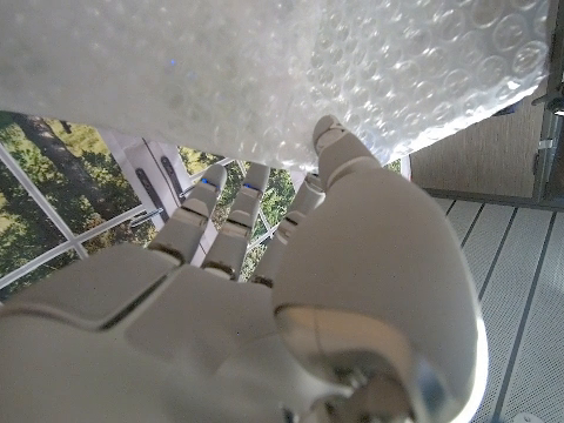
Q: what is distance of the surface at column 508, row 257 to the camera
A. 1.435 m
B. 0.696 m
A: A
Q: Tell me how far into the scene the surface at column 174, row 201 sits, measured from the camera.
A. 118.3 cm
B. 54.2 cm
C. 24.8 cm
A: B
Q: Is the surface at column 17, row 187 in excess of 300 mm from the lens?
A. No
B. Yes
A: B
